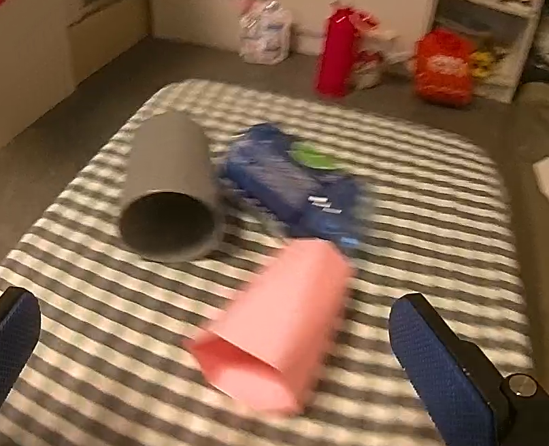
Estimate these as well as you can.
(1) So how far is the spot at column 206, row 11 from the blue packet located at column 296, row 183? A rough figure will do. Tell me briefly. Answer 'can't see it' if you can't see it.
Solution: I'd say 1.69 m.
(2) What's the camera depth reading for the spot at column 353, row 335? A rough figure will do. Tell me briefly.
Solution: 0.27 m or so.
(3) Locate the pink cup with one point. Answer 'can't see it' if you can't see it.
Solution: column 275, row 342
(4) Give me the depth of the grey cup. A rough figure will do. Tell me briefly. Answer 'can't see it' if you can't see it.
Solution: It's about 0.26 m away.
